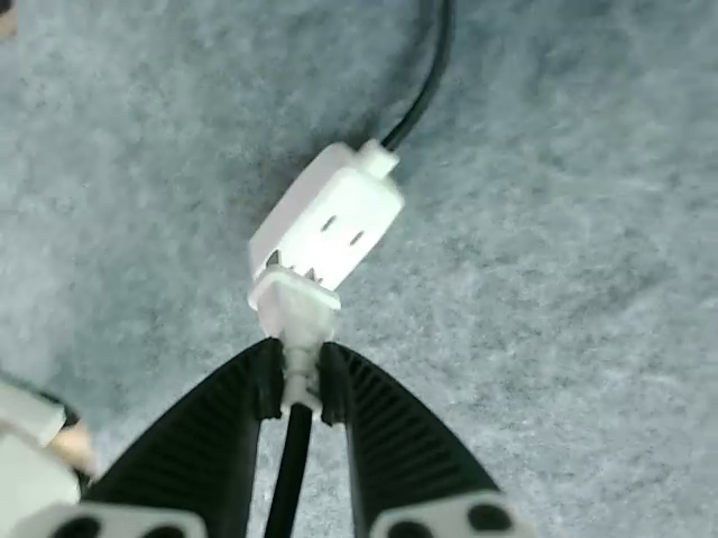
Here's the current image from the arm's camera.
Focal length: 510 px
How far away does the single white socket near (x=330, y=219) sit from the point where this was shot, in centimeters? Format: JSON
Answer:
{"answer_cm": 15.8}
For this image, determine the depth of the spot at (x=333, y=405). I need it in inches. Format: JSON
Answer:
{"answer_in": 4.6}
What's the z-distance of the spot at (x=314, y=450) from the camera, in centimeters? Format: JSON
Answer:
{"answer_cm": 24.4}
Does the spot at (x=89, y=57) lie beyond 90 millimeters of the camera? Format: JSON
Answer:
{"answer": true}
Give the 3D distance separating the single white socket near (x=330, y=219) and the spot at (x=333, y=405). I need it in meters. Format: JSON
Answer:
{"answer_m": 0.062}
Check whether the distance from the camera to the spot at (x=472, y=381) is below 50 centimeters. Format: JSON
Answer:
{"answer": true}
